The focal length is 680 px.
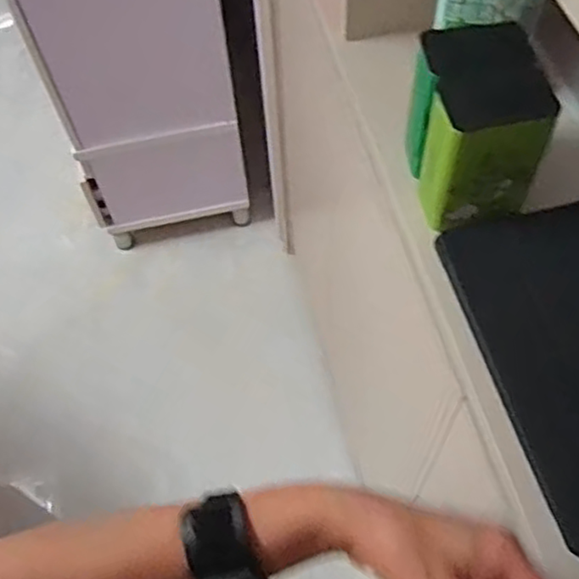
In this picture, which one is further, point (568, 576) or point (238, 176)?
point (238, 176)

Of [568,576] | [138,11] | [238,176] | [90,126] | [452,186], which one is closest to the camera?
[568,576]

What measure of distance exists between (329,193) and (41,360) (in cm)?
75.1

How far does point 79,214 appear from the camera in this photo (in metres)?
1.71

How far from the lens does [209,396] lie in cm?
151.0

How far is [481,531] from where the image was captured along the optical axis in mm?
357

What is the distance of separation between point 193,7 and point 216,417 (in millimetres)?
840

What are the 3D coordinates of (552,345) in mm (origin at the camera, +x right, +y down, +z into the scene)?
(232, 50, 602)

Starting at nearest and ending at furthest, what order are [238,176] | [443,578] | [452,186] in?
[443,578], [452,186], [238,176]

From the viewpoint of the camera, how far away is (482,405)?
0.58 meters

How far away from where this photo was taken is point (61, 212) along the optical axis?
170.7 cm

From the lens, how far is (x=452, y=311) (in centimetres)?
62.4

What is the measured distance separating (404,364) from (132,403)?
0.61 meters

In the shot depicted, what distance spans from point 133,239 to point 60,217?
186mm

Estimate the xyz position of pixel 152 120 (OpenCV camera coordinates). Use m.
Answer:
(-0.296, -0.365, 1.478)

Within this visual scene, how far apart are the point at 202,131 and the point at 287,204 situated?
0.27 m

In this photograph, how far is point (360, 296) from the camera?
1547 mm

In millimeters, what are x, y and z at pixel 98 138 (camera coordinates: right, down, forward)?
(-413, -325, 1475)

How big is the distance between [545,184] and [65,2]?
2.969 feet

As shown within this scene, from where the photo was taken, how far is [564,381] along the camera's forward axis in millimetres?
588

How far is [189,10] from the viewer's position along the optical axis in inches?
50.92

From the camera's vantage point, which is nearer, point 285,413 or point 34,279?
point 285,413

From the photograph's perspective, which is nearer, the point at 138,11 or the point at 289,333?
the point at 138,11
